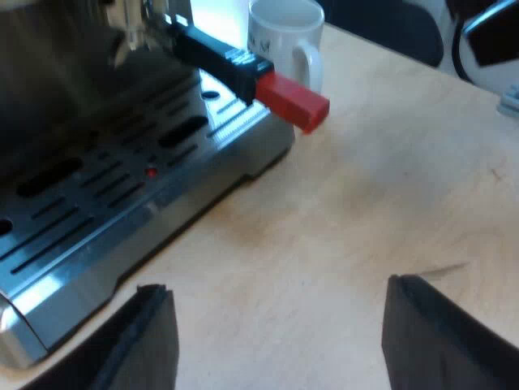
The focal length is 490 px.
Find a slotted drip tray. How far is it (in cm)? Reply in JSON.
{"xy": [91, 213], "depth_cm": 36.1}
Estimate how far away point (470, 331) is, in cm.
8.8
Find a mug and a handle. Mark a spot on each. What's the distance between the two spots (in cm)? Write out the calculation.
Mug: pixel (280, 45), depth: about 50.7 cm
Handle: pixel (309, 50), depth: about 49.7 cm
Offset in the image plane: about 3.0 cm
Depth offset = 50.7 - 49.7 = 1.0 cm
Distance = sqrt(offset in the image plane^2 + depth offset^2) = sqrt(3.0^2 + 1.0^2) = 3.2 cm
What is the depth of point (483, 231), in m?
0.458
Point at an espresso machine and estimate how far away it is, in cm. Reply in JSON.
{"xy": [123, 140], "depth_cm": 42.1}
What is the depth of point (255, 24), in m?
0.509
